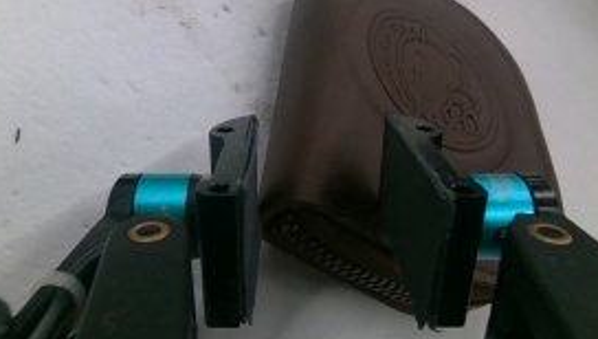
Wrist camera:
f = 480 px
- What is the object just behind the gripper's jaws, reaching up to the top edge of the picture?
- A brown leather-like case or pouch
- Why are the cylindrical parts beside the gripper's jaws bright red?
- They aren't red; the cylindrical parts beside the jaws are a bright turquoise blue.
- At what distance from the camera does the surface at (388, 40) appear? (Unit: cm) Roughly is fine. Spell it out.
- Thirteen centimetres.
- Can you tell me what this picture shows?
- A black two-jawed gripper with turquoise fittings is positioned over a dark brown case with an embossed round emblem, lying on a white surface.
- depth from camera for the pouch at pixel (407, 53)
(Unit: cm) Roughly is fine. Spell it out.
- Fourteen centimetres.
